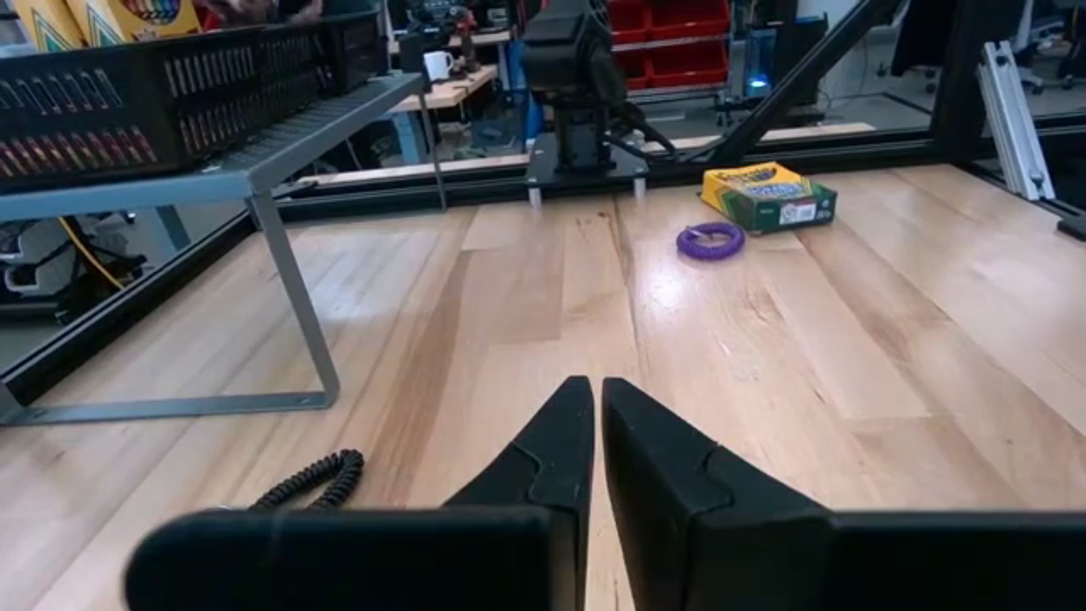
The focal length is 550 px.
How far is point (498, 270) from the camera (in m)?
0.442
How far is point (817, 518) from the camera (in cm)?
3.6
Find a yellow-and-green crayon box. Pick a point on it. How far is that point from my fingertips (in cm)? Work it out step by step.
Where the fingertips would meet: pixel (598, 406), depth: about 11.0 cm
Yellow-and-green crayon box: pixel (771, 201), depth: about 43.5 cm
Ahead = object depth - fingertip depth = 43.5 - 11.0 = 32.5 cm
Right of the fingertips: about 16.8 cm
Down from the fingertips: about -10.6 cm
Straight-line distance = sqrt(ahead^2 + right^2 + down^2) = sqrt(32.5^2 + 16.8^2 + (-10.6)^2) = 38.1 cm
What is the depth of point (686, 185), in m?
0.561
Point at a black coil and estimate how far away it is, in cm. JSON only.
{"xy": [336, 469], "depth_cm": 26.1}
